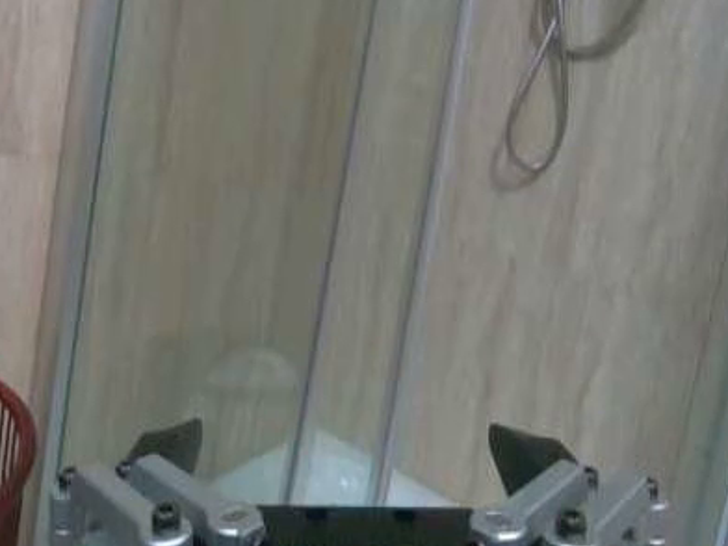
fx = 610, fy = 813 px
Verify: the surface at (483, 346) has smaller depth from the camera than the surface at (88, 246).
no
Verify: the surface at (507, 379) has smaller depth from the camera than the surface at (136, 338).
no
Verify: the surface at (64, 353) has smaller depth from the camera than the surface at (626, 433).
yes
